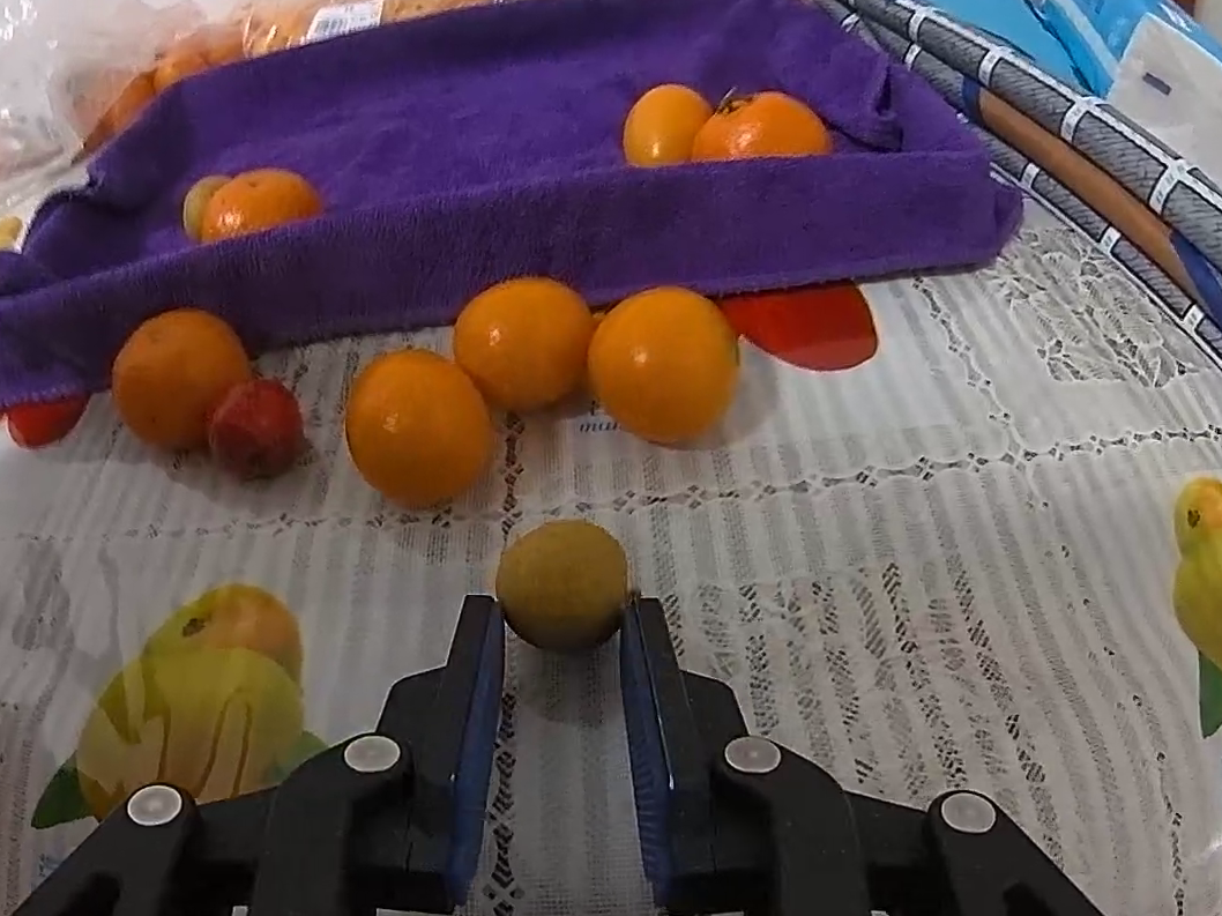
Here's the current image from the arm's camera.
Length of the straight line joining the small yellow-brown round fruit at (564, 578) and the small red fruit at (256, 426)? My estimate is 8.7 cm.
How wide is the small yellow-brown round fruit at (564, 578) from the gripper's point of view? Around 2.3 cm across.
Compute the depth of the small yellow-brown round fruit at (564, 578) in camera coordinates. Its depth is about 12.0 cm.
